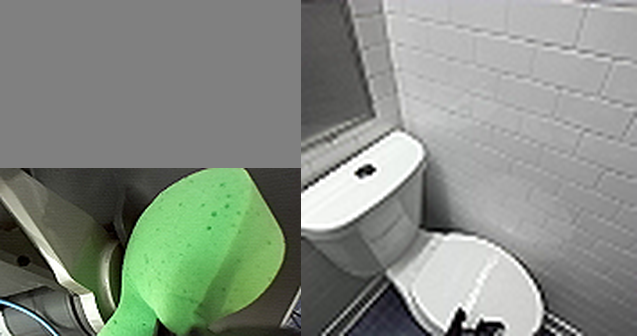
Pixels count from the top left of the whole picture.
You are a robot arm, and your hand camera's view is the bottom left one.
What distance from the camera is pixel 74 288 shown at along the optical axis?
0.430ft

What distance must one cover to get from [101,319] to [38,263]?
7.0cm

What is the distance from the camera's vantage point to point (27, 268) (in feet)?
0.365

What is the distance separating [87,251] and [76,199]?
0.177m

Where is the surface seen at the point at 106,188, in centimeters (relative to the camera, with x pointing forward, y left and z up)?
(24.5, 6.2, 10.2)

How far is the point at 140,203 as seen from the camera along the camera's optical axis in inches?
7.93

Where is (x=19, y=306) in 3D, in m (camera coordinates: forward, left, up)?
(0.161, 0.132, -0.055)

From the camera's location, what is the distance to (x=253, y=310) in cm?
18.6

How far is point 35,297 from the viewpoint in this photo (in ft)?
0.557

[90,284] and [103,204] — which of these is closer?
[90,284]

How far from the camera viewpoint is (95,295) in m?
0.139

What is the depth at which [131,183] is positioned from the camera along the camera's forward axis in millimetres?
203

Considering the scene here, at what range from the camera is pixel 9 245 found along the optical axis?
105 mm

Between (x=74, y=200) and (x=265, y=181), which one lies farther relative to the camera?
(x=74, y=200)

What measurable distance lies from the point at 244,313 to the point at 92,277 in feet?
0.604

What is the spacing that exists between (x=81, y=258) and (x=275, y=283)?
20.4 centimetres
